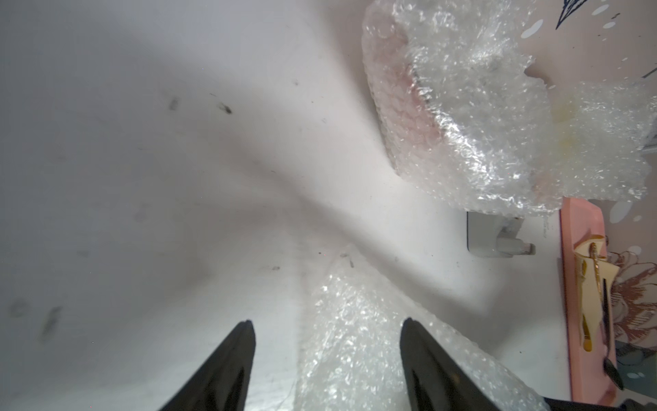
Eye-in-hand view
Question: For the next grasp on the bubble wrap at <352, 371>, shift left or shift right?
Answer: right

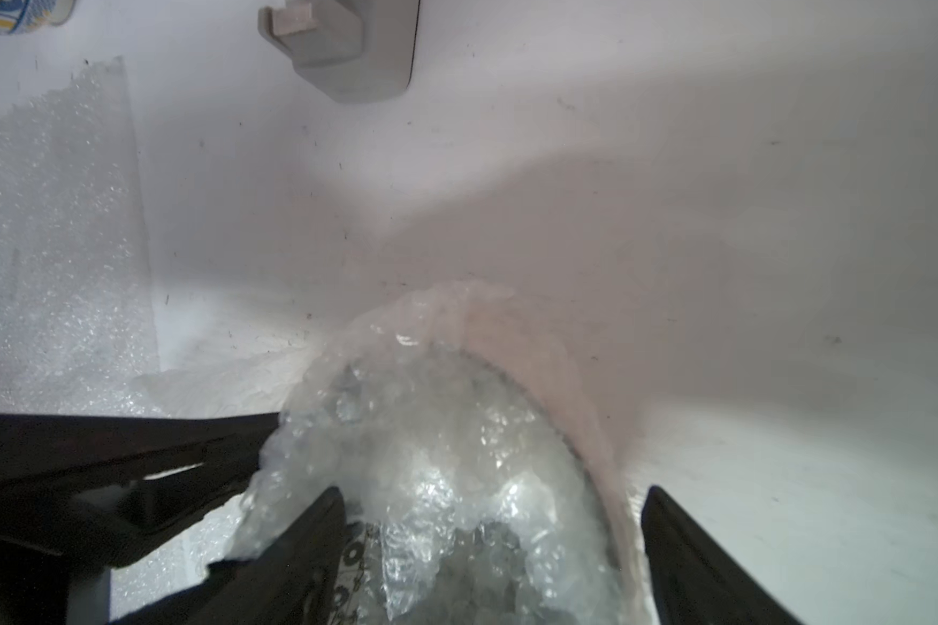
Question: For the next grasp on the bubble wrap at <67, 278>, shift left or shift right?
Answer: left

